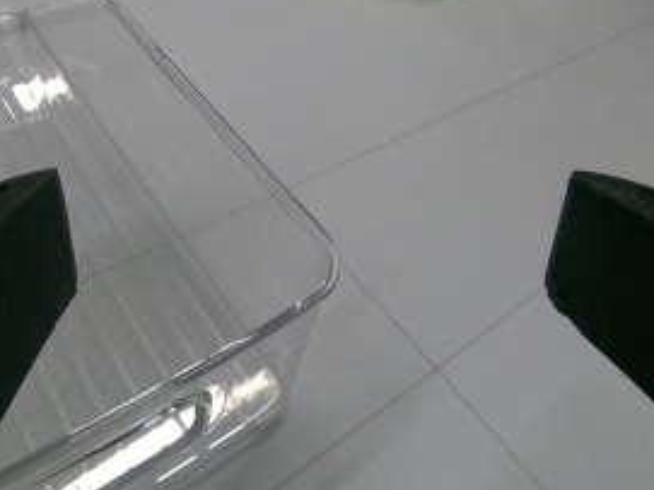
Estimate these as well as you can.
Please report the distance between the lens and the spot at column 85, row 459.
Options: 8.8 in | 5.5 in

5.5 in

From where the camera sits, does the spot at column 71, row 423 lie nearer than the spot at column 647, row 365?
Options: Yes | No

No

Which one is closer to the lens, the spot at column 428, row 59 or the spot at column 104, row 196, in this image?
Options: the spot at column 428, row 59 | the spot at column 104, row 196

the spot at column 104, row 196

